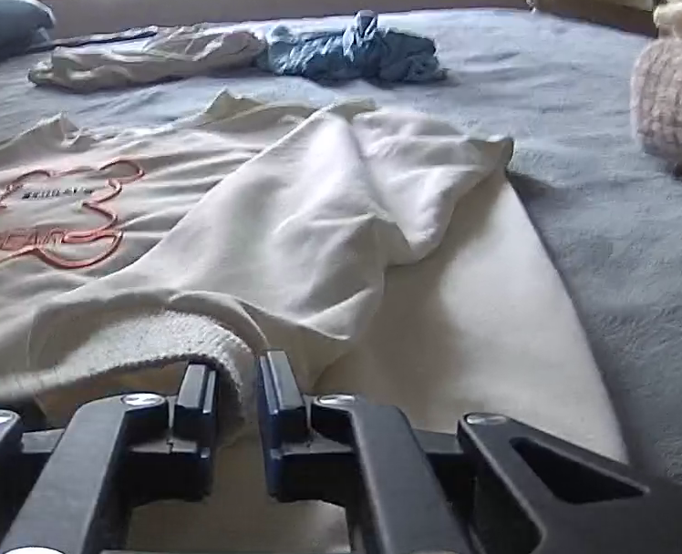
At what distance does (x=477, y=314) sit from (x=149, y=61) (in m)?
0.731

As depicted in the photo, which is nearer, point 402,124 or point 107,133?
point 402,124

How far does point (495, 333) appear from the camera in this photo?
0.799 ft

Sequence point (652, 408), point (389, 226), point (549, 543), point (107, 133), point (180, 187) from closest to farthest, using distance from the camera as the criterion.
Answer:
point (549, 543), point (652, 408), point (389, 226), point (180, 187), point (107, 133)

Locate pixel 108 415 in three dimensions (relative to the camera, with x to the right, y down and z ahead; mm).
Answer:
(-33, 20, 92)

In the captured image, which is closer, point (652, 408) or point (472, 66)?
point (652, 408)

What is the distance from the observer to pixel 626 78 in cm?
70.7

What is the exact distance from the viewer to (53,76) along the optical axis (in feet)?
2.941

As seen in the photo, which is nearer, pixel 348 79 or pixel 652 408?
pixel 652 408

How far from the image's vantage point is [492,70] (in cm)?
78.1

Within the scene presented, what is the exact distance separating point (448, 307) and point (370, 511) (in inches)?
7.69

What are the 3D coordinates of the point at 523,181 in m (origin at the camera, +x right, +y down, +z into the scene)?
(0.114, -0.057, 0.410)

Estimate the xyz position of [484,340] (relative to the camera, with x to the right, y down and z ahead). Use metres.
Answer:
(0.052, 0.023, 0.240)

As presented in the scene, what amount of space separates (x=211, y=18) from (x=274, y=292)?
223.4cm

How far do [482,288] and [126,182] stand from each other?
272 mm

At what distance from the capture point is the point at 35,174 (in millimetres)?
468

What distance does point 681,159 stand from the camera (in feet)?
1.252

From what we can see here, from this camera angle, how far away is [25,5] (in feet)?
4.671

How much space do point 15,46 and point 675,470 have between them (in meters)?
1.609

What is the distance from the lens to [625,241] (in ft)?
1.046

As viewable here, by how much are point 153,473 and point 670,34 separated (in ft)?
1.480

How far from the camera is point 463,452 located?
9.1 cm

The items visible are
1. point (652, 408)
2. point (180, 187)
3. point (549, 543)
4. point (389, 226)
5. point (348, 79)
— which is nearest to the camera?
point (549, 543)
